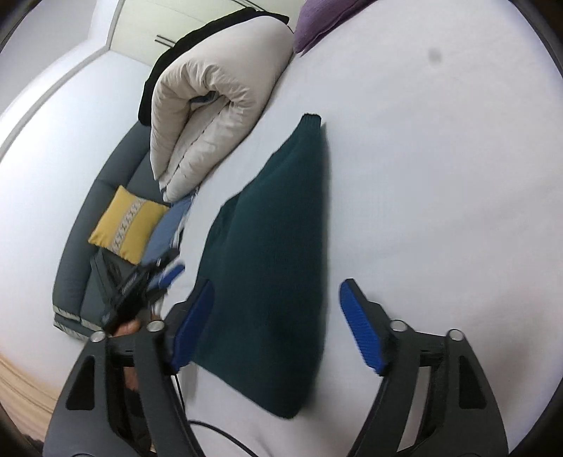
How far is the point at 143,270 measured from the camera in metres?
0.28

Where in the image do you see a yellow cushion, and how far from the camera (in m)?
(128, 225), 1.093 m

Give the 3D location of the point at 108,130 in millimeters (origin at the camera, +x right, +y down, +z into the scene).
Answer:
(-1697, -984, 1530)

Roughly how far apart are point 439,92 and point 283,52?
0.66m

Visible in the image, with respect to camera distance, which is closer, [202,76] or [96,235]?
[202,76]

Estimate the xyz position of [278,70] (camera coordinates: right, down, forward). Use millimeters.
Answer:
(8, -503, 560)

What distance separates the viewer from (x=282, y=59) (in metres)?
0.55

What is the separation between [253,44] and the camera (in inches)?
21.75

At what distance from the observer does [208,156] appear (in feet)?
1.80

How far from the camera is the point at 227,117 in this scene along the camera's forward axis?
0.49m

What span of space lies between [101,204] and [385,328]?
167.5 centimetres

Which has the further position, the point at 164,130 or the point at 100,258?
the point at 100,258

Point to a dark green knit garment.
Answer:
(277,266)

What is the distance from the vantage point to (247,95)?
49.4 centimetres

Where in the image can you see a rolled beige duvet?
(210, 105)

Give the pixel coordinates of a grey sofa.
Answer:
(81, 253)

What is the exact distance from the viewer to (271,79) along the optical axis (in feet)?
1.80

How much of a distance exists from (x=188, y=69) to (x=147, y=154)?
50.23 inches

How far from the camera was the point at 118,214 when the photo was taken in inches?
42.98

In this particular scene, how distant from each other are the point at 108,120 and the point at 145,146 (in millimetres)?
855

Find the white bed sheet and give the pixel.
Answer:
[439, 175]

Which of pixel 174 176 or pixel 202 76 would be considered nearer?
pixel 202 76
